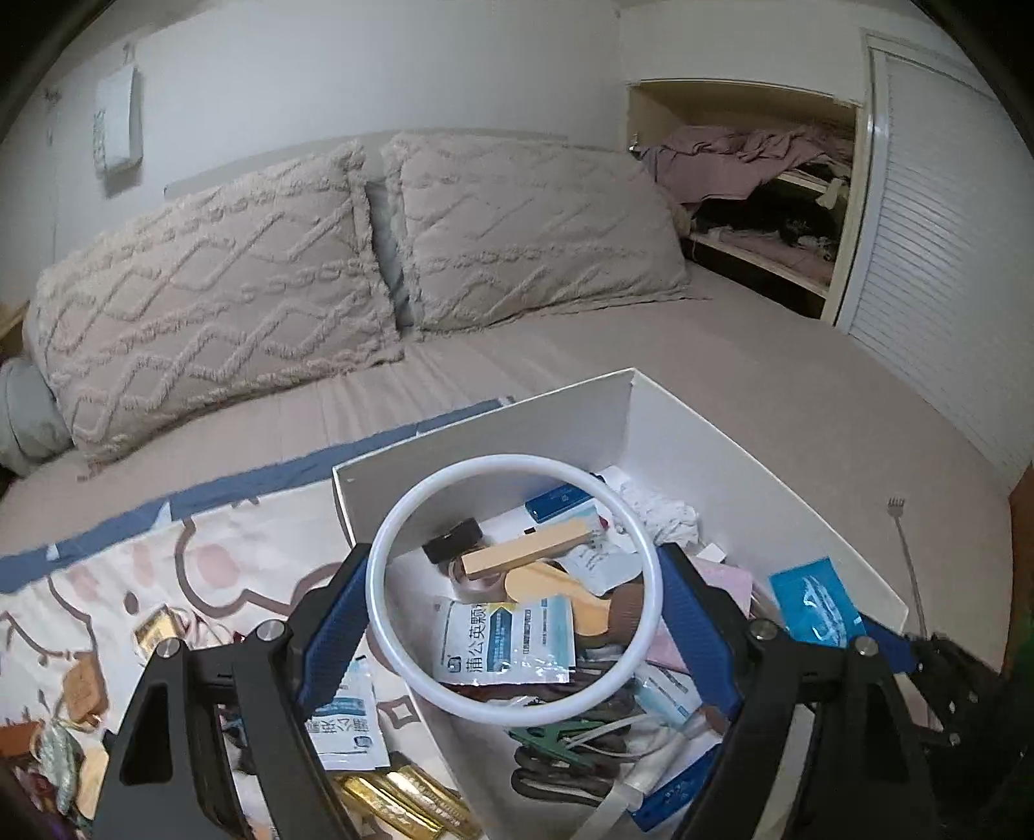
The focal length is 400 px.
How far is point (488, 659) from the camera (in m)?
0.217
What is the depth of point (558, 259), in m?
0.680
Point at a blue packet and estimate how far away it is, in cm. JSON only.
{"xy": [817, 611], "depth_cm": 13.9}
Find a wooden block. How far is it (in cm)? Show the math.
Location: (527, 550)
Endpoints: (465, 570), (590, 528)
Apparent size = √((590 − 465)² + (570 − 528)²) = 132 px
Actual size ≈ 9.7 cm
Distance from the camera = focal length × actual size / apparent size = 400 × 9.7 / 132 = 29.4 cm
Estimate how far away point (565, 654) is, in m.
0.211
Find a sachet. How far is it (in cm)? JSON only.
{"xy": [505, 639], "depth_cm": 22.4}
